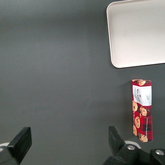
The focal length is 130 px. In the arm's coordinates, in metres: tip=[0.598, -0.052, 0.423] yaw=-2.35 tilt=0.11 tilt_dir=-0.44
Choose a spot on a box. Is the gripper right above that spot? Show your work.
Box: at (142, 110)
Spot straight below the gripper: (78, 90)
Gap right in the picture ≈ 0.239 m
Gap up in the picture ≈ -0.069 m
Picture right, in the arm's axes = (cos(yaw), sin(yaw)) = (cos(-2.35), sin(-2.35)) = (-0.703, -0.711)
Picture up, in the arm's axes = (-sin(yaw), cos(yaw)) = (0.711, -0.703)
Move = gap right * picture right + gap up * picture up = 0.239 * (-0.703, -0.711) + (-0.069) * (0.711, -0.703) = (-0.217, -0.121) m
Goal = tip + move = (0.598, -0.052) + (-0.217, -0.121) = (0.381, -0.173) m
Length of the move = sqrt((-0.217)^2 + (-0.121)^2) = 0.248 m
Lined up (within 0.02 m)? 0.248 >= 0.02, so no
